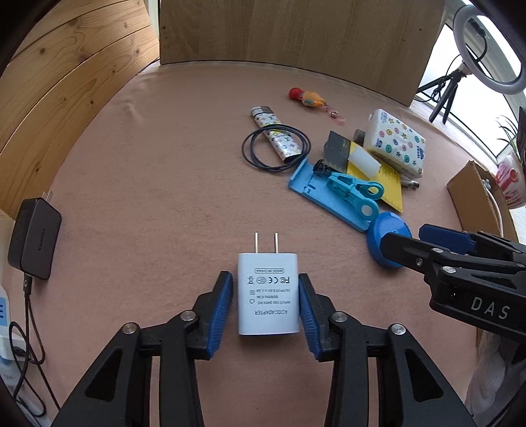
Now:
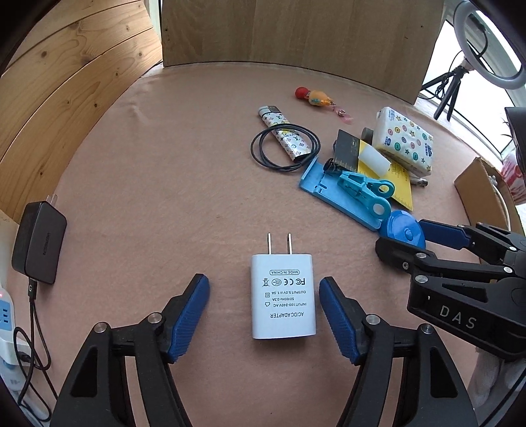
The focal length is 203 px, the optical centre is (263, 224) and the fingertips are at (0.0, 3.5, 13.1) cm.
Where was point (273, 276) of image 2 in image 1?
[258, 274]
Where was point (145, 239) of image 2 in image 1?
[136, 236]
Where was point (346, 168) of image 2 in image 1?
[336, 169]
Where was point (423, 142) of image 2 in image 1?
[415, 145]
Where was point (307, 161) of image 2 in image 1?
[296, 162]
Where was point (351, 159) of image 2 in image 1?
[341, 161]
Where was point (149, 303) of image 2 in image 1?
[139, 299]
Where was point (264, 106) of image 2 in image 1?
[257, 107]
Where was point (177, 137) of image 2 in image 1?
[169, 136]
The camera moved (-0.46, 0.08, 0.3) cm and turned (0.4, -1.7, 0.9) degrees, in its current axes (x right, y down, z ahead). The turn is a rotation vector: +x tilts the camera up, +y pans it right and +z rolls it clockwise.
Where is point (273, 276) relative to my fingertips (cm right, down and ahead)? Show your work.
Same point in image 1: (258, 274)
Lens distortion: small
Without the rotation = (258, 274) rotated by (-0.4, 1.7, -0.9) degrees = (265, 276)
Shift in x = 265 - 273 = -8 px, too small to triangulate
Depth by eye: about 10.5 cm
Right of the camera = (x - centre x) * depth / focal length = (273 - 263) * 10.5 / 203 = 0.5 cm
Down from the camera = (y - centre y) * depth / focal length = (276 - 224) * 10.5 / 203 = 2.7 cm
From the fingertips = (right, down, depth) - fingertips = (0.5, 2.7, 10.5) - (0.0, 3.5, 13.1) = (0.5, -0.8, -2.6) cm
Is that point where the fingertips would close? maybe
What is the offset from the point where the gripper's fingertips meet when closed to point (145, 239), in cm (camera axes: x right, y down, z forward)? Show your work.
Same point in image 1: (136, 236)
Lens distortion: too large to triangulate
Depth by eye: about 13.0 cm
Right of the camera: about -8.7 cm
Down from the camera: about 1.1 cm
From the fingertips = (right, down, depth) - fingertips = (-8.7, 1.1, 13.0) - (0.0, 3.5, 13.1) = (-8.7, -2.4, -0.1) cm
Is that point where the fingertips would close? no
